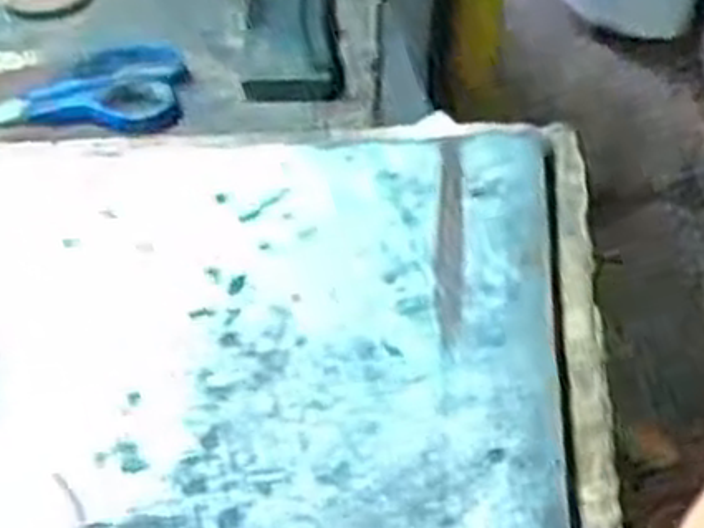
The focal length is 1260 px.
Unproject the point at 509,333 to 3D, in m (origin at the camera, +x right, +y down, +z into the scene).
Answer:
(0.069, 0.031, 0.550)

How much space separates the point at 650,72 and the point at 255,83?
171.7 centimetres

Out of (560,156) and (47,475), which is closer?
(47,475)

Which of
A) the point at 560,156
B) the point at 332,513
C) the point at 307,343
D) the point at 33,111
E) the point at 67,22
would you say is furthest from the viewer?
the point at 67,22

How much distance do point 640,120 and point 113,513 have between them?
1.871m

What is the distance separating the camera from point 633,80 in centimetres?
232.0

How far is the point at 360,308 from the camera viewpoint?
57.7 cm

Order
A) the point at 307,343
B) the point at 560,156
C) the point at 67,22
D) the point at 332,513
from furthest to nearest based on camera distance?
the point at 67,22, the point at 560,156, the point at 307,343, the point at 332,513

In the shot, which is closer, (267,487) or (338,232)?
(267,487)

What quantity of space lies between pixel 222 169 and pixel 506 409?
0.214 metres

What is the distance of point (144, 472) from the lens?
52.7 centimetres

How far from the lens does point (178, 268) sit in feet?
1.986

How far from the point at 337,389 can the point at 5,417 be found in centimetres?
13.8

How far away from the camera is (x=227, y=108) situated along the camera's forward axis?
2.405 ft

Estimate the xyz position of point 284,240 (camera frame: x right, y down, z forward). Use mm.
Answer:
(-32, -11, 611)

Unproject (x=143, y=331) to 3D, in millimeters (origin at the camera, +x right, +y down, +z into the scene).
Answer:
(-93, 31, 581)

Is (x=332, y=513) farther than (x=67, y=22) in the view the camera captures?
No

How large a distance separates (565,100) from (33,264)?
1.843m

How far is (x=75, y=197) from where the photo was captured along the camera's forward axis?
64.5cm

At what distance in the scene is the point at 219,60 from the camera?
765mm

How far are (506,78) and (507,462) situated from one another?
1.922 metres

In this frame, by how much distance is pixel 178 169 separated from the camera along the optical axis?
0.662 m

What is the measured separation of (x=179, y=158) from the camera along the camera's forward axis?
0.674m
